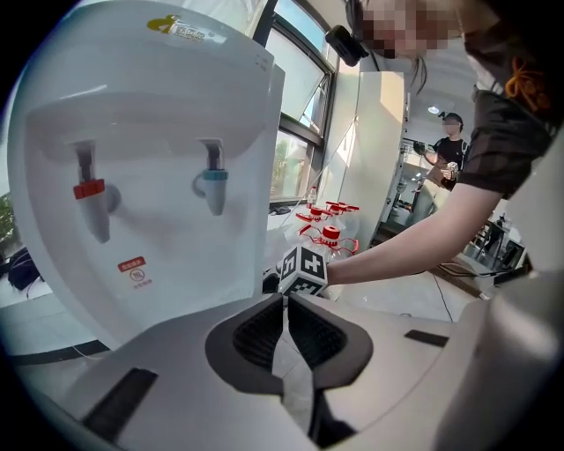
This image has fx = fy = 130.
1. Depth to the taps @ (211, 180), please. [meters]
0.106m
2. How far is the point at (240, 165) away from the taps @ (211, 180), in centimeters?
5.8cm
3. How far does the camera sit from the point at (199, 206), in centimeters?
14.1cm
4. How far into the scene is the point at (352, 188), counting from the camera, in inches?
44.9in
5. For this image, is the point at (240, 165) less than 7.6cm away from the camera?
No
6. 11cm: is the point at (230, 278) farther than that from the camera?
Yes
